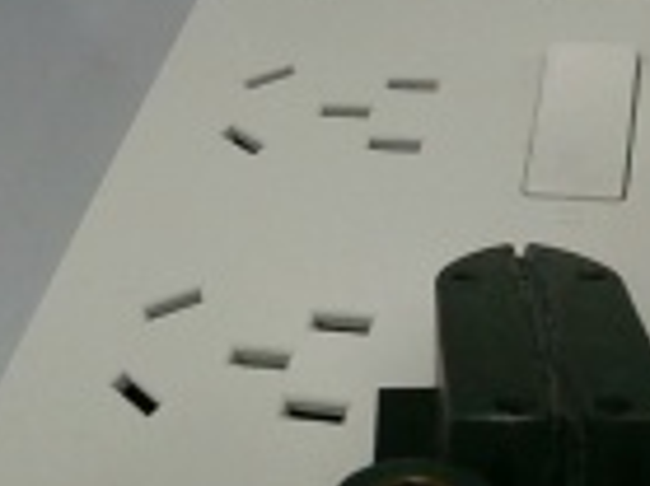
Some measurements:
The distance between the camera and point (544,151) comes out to 5.4 inches.
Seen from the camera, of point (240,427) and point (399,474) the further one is point (240,427).
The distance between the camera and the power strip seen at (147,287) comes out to 5.4 inches.
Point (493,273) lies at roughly 3.9 inches from the camera.
